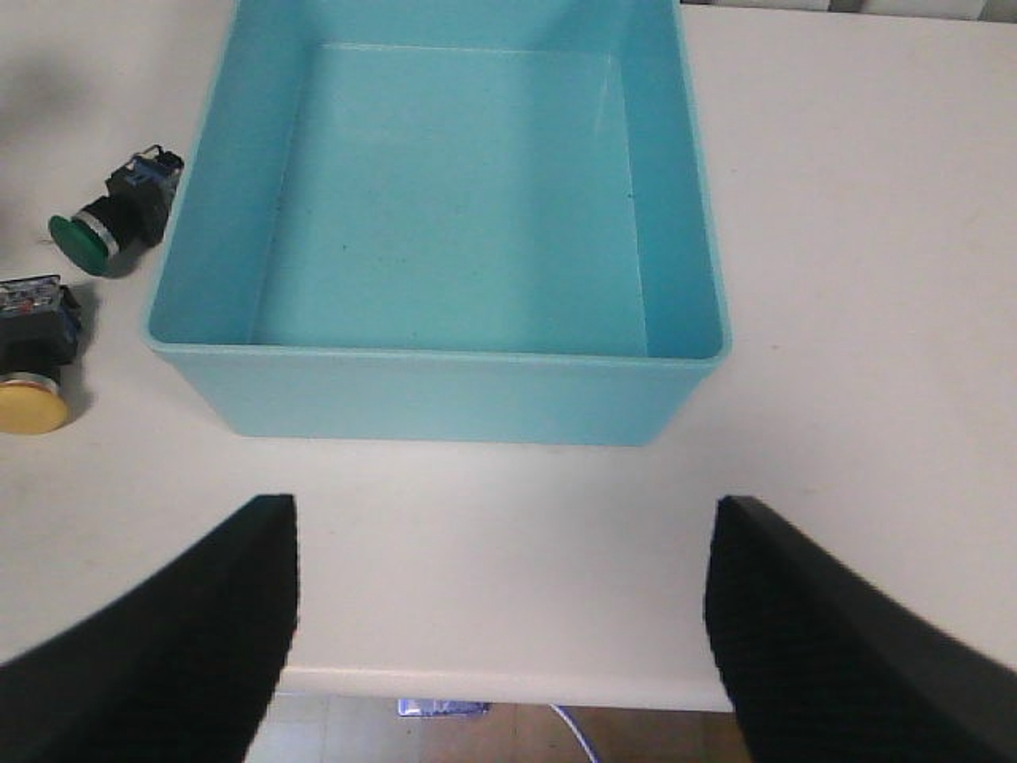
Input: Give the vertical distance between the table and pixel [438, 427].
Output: It's 0.023 m up.
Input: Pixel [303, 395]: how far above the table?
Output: Its height is 0.060 m.
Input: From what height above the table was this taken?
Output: The camera is at 0.374 m.
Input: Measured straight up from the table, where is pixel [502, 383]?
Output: It's 0.079 m up.
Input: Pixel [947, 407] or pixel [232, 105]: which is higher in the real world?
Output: It's pixel [232, 105].
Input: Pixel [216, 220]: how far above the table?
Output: It's 0.071 m up.
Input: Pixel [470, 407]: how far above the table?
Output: Its height is 0.051 m.
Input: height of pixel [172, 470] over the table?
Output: Its height is 0.000 m.
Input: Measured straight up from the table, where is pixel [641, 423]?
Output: It's 0.037 m up.
